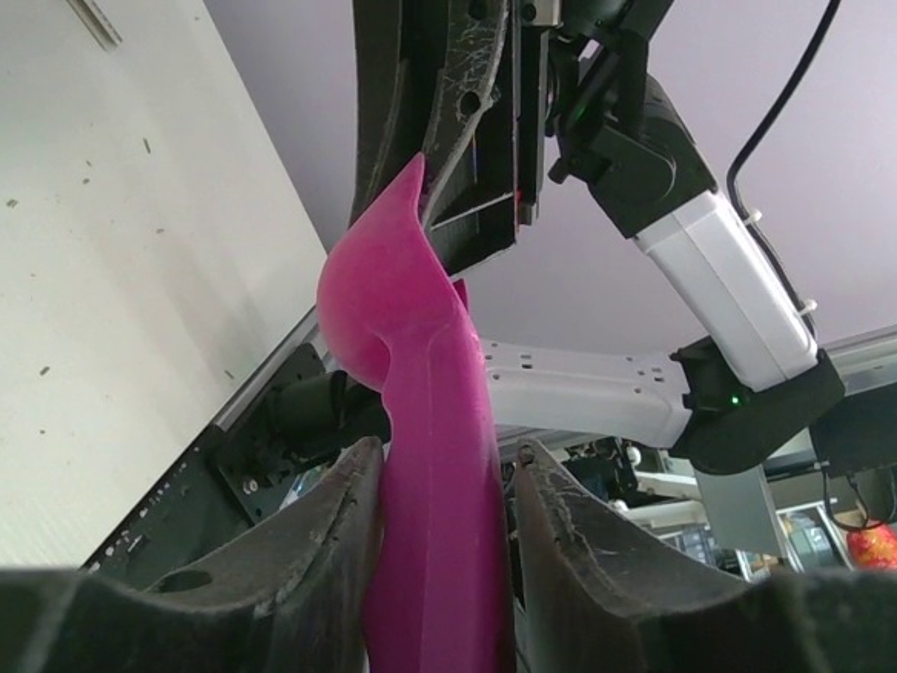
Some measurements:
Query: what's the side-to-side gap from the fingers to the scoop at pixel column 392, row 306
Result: left 1.4 cm
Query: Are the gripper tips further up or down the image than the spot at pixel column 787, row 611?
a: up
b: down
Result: a
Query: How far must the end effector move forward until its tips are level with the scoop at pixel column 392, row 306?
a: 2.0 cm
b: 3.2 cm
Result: b
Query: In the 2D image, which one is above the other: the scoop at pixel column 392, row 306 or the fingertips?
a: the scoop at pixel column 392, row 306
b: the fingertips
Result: a
